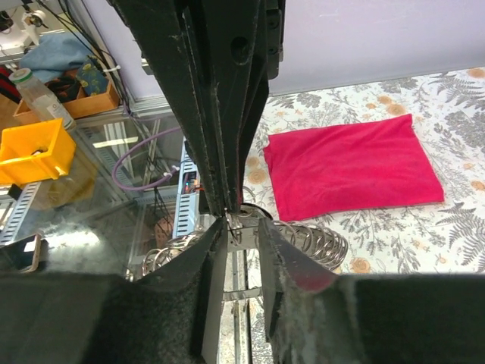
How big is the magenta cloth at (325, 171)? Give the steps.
Physical size ≈ 29.9 cm
Endpoints: (270, 180), (428, 157)
Size in pixels = √((428 − 270)² + (180 − 157)²) = 160 px
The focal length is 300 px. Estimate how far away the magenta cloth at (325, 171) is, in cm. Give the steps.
Depth = focal length × physical size / size in pixels = 300 × 29.9 / 160 = 56.1 cm
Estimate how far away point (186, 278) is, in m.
0.07
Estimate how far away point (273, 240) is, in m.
0.11
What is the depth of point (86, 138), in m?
0.76
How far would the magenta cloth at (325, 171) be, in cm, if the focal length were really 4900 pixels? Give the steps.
Depth = focal length × physical size / size in pixels = 4900 × 29.9 / 160 = 915.7 cm
